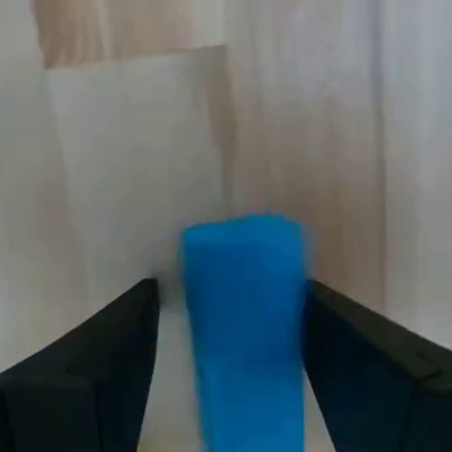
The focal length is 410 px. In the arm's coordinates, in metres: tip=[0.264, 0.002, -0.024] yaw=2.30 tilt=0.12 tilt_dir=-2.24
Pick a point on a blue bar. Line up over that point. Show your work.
Blue bar: at (242, 295)
Spot straight below the gripper: (231, 298)
Error right in the picture ≈ 0.001 m
Error up in the picture ≈ 0.009 m
Picture right, in the arm's axes = (cos(yaw), sin(yaw)) = (cos(2.30), sin(2.30)) = (-0.666, 0.746)
Picture up, in the arm's axes = (-sin(yaw), cos(yaw)) = (-0.746, -0.666)
Move = error right · picture right + error up · picture up = 0.001 · (-0.666, 0.746) + 0.009 · (-0.746, -0.666) = (-0.007, -0.005) m
Goal = tip + move = (0.264, 0.002) + (-0.007, -0.005) = (0.257, -0.003) m
Distance to move = √((-0.007)² + (-0.005)²) = 0.009 m
Lined up to begin with (within 0.02 m)? 0.009 < 0.02, so yes
